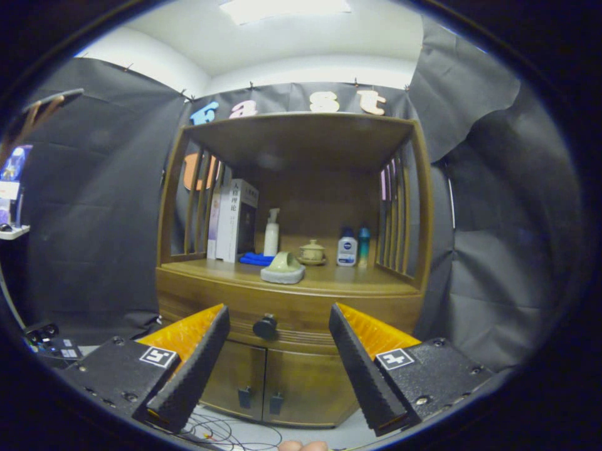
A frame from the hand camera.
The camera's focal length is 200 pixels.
Operator: Distance of the white pump bottle at pixel column 271, row 232 relative to the wooden countertop at pixel column 349, row 282 in centimeters? Reply in plain English.
Robot: About 34.0 cm apart.
Operator: How far from the camera would you say the point at column 158, row 198 is in centimeters? Reply in plain English.
Robot: Maybe 103.9 cm.
Operator: Is the wooden countertop at pixel column 349, row 282 or the white pump bottle at pixel column 271, row 232 the nearer one? Reply in plain English.
Robot: The wooden countertop is the nearer one.
